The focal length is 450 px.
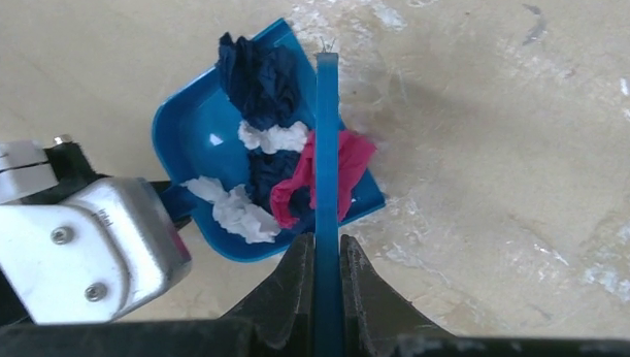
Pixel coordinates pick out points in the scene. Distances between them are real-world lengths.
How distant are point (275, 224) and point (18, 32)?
238 mm

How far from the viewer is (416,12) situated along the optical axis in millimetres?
246

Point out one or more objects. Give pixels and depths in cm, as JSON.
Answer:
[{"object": "thin blue brush", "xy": [327, 143], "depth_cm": 12.2}, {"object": "scraps", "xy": [262, 76], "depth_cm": 25.3}]

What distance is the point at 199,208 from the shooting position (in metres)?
0.293

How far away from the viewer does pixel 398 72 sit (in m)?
0.257

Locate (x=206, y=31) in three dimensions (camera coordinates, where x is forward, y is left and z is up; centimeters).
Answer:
(28.7, 6.8, 9.2)

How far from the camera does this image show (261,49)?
0.851 ft

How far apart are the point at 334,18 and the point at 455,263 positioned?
16.4 cm

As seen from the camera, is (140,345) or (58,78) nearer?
(140,345)

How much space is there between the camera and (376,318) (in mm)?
81

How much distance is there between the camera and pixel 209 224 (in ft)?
0.963

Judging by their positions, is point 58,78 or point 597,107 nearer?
point 597,107

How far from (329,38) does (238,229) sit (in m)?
0.131

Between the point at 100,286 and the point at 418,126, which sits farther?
the point at 418,126

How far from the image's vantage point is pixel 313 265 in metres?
0.114

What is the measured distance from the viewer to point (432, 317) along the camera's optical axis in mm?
286

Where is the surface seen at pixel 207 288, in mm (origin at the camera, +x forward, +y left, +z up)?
(337, 80, -82)

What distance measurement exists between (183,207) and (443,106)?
0.172m
